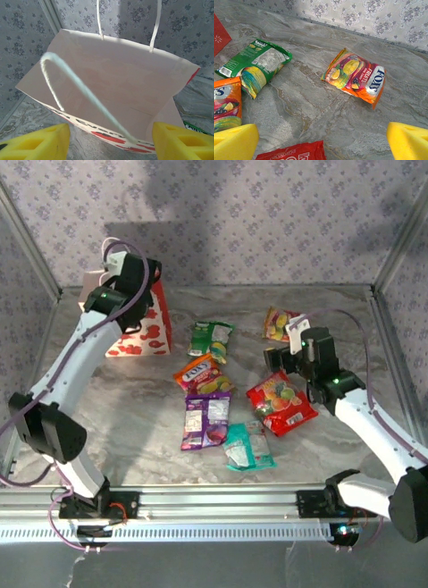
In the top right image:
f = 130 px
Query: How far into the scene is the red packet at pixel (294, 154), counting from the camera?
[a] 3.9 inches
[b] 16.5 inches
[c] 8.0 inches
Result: c
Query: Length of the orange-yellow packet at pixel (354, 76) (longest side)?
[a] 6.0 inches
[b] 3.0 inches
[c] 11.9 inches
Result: a
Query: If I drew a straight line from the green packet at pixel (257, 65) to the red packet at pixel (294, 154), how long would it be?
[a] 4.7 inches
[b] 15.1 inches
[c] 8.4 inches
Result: c
